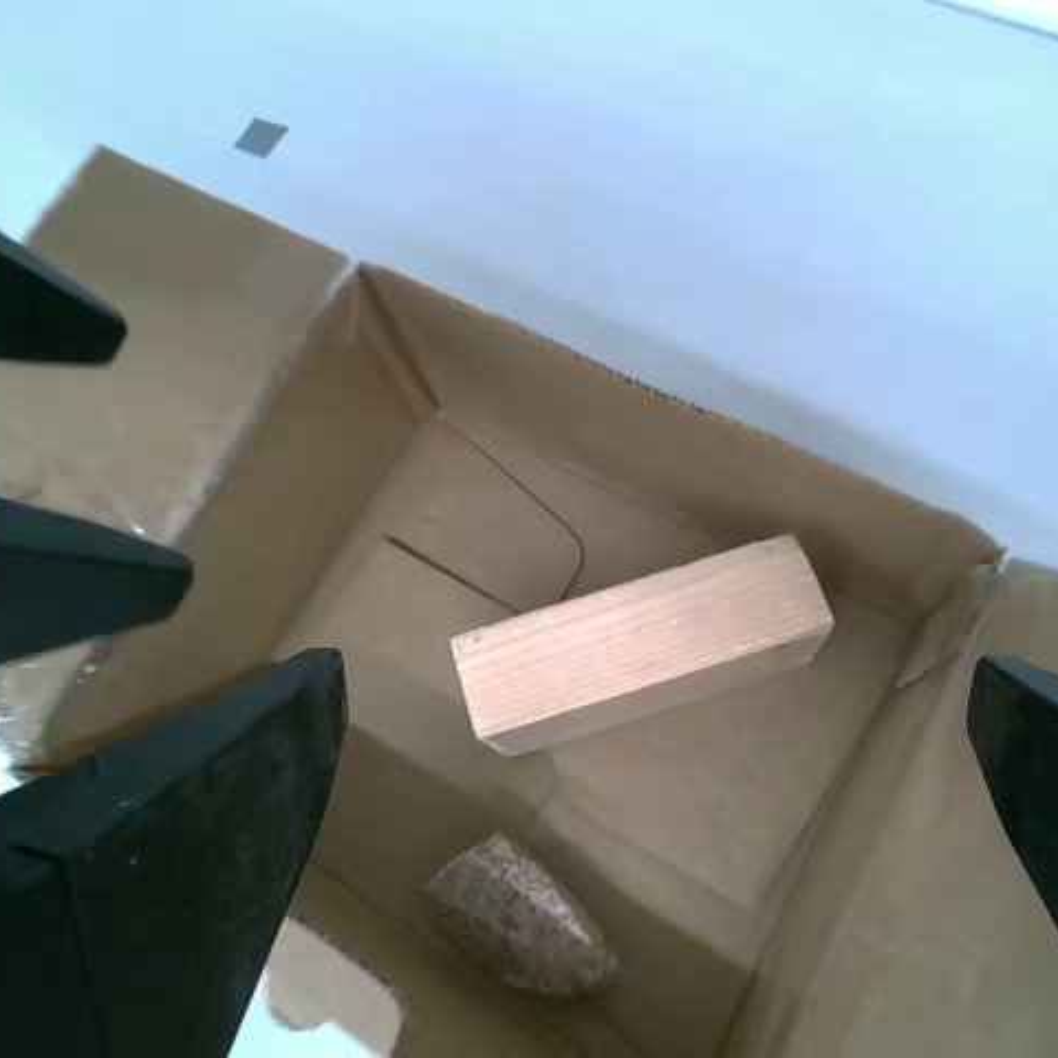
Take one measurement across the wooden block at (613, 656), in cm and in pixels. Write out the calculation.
Physical size ≈ 12.3 cm
Edge pixels: (465, 702), (821, 592)
Size in pixels = √((821 - 465)² + (702 - 592)²) = 373 px
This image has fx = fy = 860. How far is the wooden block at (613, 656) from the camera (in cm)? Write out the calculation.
Distance from the camera = focal length · physical size / size in pixels = 860 · 12.3 / 373 = 28.4 cm
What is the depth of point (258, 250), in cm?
28.8
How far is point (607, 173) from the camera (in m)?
0.445
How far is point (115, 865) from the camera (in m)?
0.063
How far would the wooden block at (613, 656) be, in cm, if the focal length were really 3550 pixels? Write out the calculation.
Distance from the camera = focal length · physical size / size in pixels = 3550 · 12.3 / 373 = 117.1 cm
